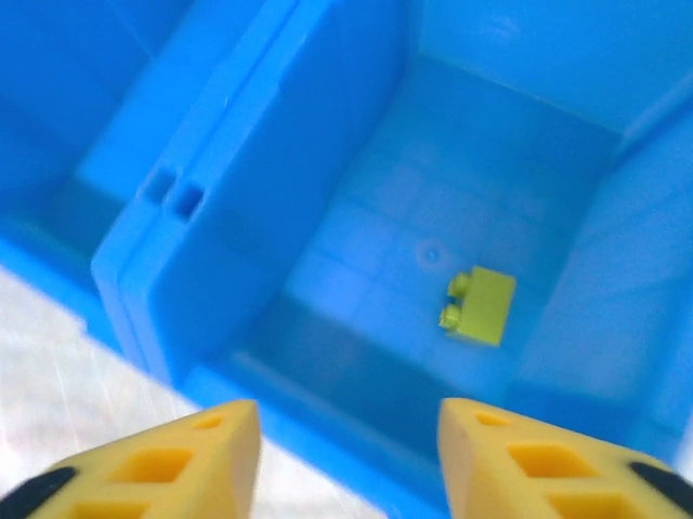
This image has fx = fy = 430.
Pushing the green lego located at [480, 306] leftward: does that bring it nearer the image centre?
yes
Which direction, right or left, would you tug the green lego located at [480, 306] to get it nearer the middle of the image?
left
